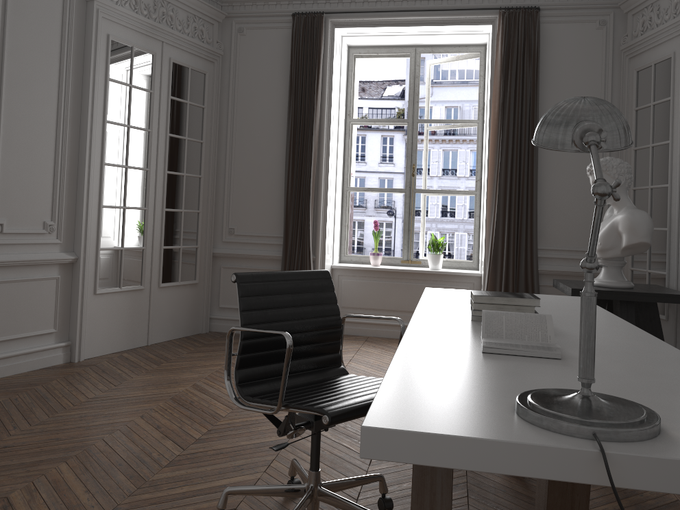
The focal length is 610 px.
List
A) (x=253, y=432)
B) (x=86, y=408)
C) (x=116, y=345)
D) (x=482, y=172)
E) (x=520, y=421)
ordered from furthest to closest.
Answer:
(x=482, y=172) > (x=116, y=345) > (x=86, y=408) > (x=253, y=432) > (x=520, y=421)

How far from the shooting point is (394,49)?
6262 mm

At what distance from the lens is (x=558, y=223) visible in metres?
5.42

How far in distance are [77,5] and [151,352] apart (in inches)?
109

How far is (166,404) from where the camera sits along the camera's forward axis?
3.69 metres

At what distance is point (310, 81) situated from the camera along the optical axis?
568cm

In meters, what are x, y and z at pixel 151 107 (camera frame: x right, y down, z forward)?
(-1.61, -1.26, 5.07)

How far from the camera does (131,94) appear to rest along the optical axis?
16.0 ft

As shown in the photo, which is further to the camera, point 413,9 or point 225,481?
point 413,9

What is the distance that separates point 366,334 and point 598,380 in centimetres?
461

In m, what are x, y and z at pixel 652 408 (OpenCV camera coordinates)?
(0.67, 0.33, 1.33)

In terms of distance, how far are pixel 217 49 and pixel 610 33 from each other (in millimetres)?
3639

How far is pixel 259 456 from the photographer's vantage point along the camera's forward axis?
2951mm

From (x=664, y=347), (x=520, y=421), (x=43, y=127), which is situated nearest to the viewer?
(x=520, y=421)

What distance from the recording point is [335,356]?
252 centimetres

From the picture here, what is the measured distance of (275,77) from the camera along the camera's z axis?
5842mm

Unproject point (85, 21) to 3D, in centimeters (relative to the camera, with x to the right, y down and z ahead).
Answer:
(-194, -177, 447)

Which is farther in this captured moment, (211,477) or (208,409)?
(208,409)

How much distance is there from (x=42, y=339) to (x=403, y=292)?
127 inches

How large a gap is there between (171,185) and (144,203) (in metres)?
0.35

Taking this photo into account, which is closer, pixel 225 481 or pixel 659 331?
pixel 225 481

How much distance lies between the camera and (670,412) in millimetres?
1314

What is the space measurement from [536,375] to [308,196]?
169 inches
